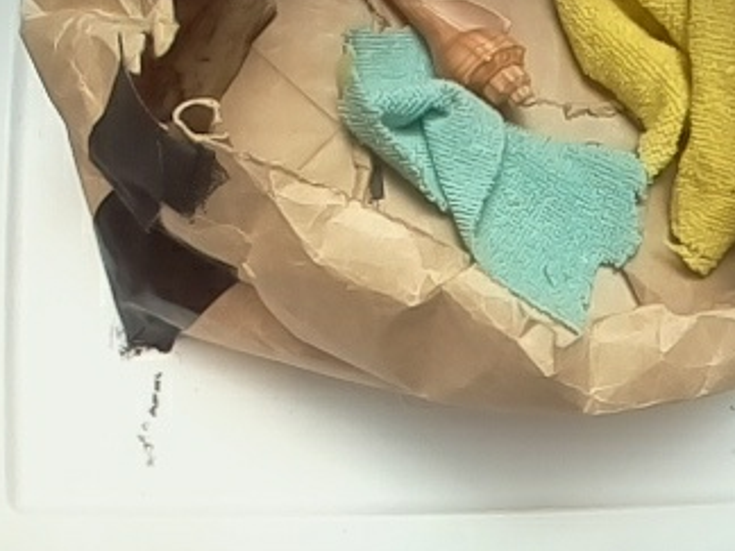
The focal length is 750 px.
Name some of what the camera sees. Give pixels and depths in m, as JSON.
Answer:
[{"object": "shell", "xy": [468, 41], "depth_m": 0.304}, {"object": "yellow cloth", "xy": [683, 62], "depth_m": 0.297}, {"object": "teal cloth", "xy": [511, 177], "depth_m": 0.311}]

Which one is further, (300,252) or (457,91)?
(457,91)

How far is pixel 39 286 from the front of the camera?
0.323 meters

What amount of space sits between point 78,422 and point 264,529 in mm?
92

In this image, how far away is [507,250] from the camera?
308mm

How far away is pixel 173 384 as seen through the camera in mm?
311

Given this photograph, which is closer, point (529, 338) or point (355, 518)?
point (529, 338)

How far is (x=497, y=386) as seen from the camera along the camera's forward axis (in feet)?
0.631

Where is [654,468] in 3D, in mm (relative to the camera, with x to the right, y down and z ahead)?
(115, 76, 289)

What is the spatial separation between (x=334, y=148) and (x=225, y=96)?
53mm

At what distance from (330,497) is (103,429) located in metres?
0.101

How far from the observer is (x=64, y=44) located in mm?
220

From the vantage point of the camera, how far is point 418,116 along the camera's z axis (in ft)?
1.030

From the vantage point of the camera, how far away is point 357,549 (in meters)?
0.289

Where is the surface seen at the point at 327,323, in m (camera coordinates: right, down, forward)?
(-0.011, 0.012, 0.203)

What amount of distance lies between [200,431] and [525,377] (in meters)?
0.167

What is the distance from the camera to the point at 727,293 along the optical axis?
295mm
